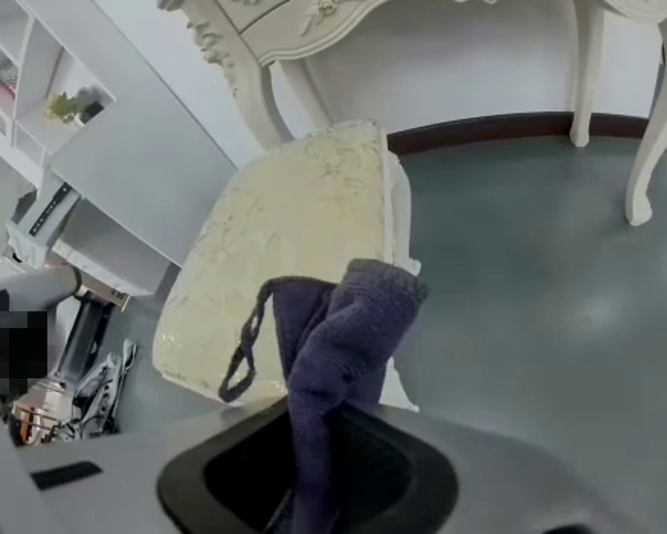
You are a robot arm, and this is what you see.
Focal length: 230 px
depth margin the point at (422, 356) over the point at (364, 344) - 0.401 meters
estimated depth of the cloth seen at (347, 334) - 0.093 meters
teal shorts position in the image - can't see any teal shorts
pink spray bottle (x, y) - no pink spray bottle in view
estimated 3D distance, the point at (283, 402) to the point at (480, 247) - 0.655 meters
